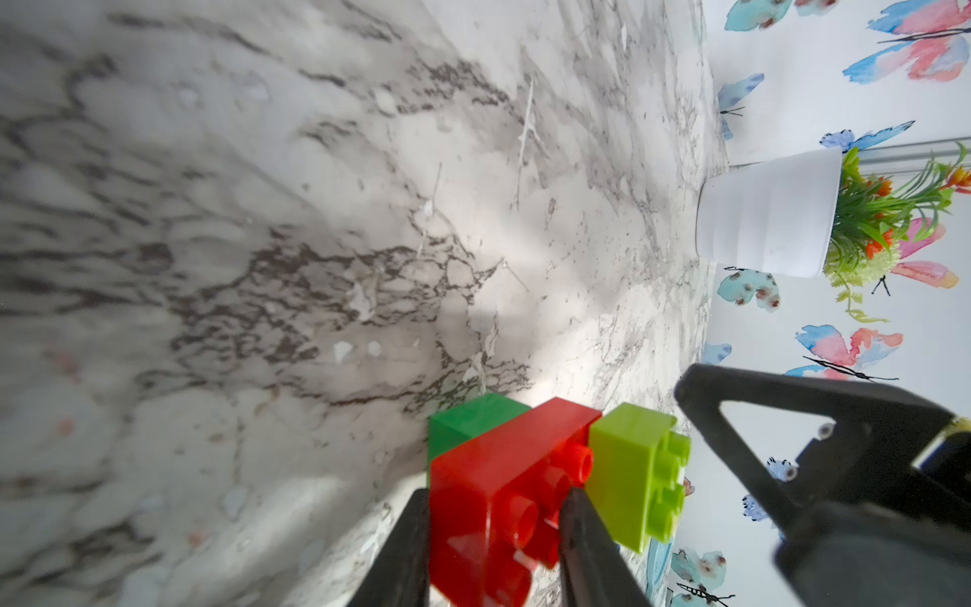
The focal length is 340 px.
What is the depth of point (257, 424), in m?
0.073
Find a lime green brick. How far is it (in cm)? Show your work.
Location: (635, 489)
Endpoints: (592, 472), (680, 483)
Apparent span = √((680 − 592)² + (483 − 472)²) = 89 px
Physical span ≈ 2.3 cm
Depth = focal length × physical span / apparent span = 340 × 2.3 / 89 = 8.8 cm
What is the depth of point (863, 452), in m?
0.102
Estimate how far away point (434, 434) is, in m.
0.109
